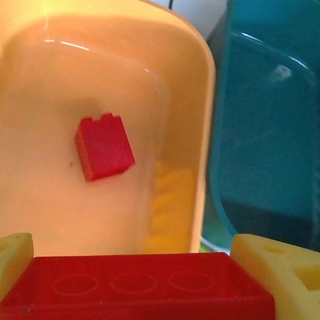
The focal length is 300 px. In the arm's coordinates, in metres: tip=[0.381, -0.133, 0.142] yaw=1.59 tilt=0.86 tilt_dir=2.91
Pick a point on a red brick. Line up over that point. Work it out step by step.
Red brick: pixel (136, 290)
Where the gripper would land: (128, 250)
Error right in the picture ≈ -0.006 m (measured parallel to the ground, though from here the point appears right of the landing spot)
Error up in the picture ≈ -0.009 m
Picture right, in the arm's axes = (cos(yaw), sin(yaw)) = (cos(1.59), sin(1.59)) = (-0.019, 1.000)
Picture up, in the arm's axes = (-sin(yaw), cos(yaw)) = (-1.000, -0.019)
Move = error right × picture right + error up × picture up = -0.006 × (-0.019, 1.000) + (-0.009) × (-1.000, -0.019) = (0.009, -0.006) m
Target = tip + move = (0.381, -0.133) + (0.009, -0.006) = (0.390, -0.139) m
Length of the move = √(0.009² + (-0.006)²) = 0.011 m
Lined up already (within 0.02 m)? 0.011 < 0.02, so yes
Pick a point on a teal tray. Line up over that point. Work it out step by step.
Teal tray: pixel (282, 111)
Where the gripper would land: (128, 250)
Error right in the picture ≈ 0.201 m
Error up in the picture ≈ 0.136 m
Picture right, in the arm's axes = (cos(yaw), sin(yaw)) = (cos(1.59), sin(1.59)) = (-0.019, 1.000)
Picture up, in the arm's axes = (-sin(yaw), cos(yaw)) = (-1.000, -0.019)
Move = error right × picture right + error up × picture up = 0.201 × (-0.019, 1.000) + 0.136 × (-1.000, -0.019) = (-0.140, 0.198) m
Target = tip + move = (0.381, -0.133) + (-0.140, 0.198) = (0.241, 0.065) m
Length of the move = √((-0.140)² + 0.198²) = 0.242 m
Lined up already (within 0.02 m)? 0.242 ≥ 0.02, so no
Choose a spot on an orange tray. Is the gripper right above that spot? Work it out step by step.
Orange tray: pixel (13, 111)
Where the gripper would land: (128, 250)
Error right in the picture ≈ -0.056 m
Error up in the picture ≈ 0.105 m
Picture right, in the arm's axes = (cos(yaw), sin(yaw)) = (cos(1.59), sin(1.59)) = (-0.019, 1.000)
Picture up, in the arm's axes = (-sin(yaw), cos(yaw)) = (-1.000, -0.019)
Move = error right × picture right + error up × picture up = -0.056 × (-0.019, 1.000) + 0.105 × (-1.000, -0.019) = (-0.104, -0.058) m
Target = tip + move = (0.381, -0.133) + (-0.104, -0.058) = (0.277, -0.191) m
Length of the move = √((-0.104)² + (-0.058)²) = 0.119 m
Lined up (within 0.02 m)? 0.119 ≥ 0.02, so no
